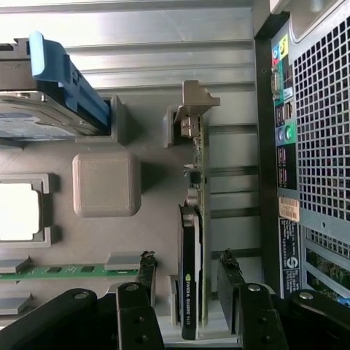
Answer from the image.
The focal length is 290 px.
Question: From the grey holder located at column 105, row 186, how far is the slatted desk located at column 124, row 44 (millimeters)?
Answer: 192 mm

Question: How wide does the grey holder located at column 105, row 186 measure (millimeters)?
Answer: 30 mm

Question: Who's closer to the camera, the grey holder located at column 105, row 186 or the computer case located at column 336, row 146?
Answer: the grey holder

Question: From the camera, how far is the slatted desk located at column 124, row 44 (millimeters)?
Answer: 268 mm

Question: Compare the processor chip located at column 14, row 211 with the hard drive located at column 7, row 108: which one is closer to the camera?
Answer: the hard drive

